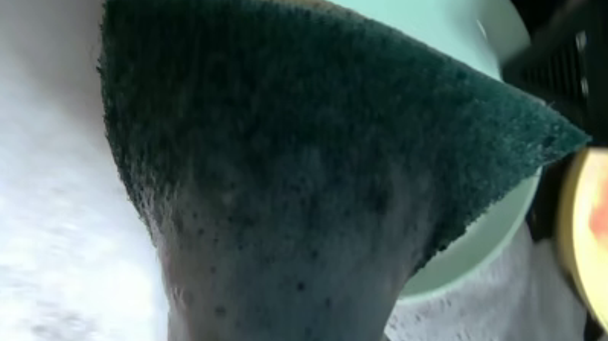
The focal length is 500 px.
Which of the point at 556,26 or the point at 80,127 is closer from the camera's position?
the point at 80,127

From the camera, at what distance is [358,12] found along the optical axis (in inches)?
10.01

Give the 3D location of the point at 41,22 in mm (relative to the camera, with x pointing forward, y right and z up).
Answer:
(188, -104, 59)

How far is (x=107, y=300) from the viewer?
201 mm

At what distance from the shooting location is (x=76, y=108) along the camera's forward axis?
0.636ft

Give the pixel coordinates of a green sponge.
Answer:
(296, 178)

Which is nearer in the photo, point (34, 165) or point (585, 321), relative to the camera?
point (34, 165)

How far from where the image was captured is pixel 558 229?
312 millimetres

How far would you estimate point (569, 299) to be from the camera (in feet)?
1.051

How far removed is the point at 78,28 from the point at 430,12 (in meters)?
0.181

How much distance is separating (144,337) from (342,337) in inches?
6.50

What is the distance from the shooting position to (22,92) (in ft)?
0.619

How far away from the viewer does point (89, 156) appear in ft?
0.644

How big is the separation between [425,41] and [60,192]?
0.652 ft

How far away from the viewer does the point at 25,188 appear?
19.1 centimetres

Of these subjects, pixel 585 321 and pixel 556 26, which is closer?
pixel 556 26

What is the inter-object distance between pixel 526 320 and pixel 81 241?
0.838ft

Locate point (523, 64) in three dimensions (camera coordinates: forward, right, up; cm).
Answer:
(26.6, 11.7, 5.7)
